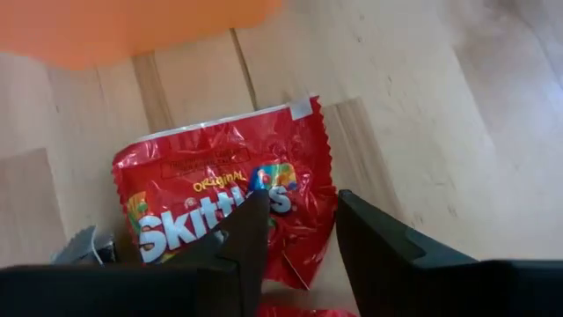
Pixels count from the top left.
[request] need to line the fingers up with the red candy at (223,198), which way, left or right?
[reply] Left.
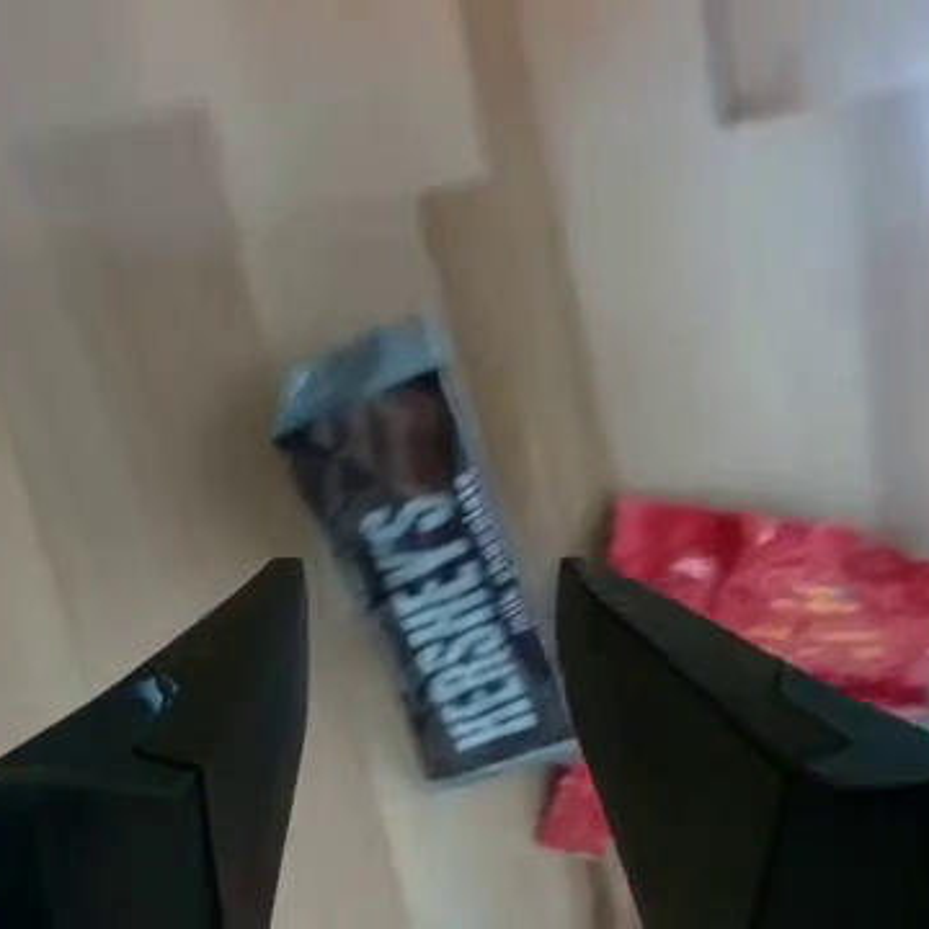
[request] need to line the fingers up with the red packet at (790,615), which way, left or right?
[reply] Right.
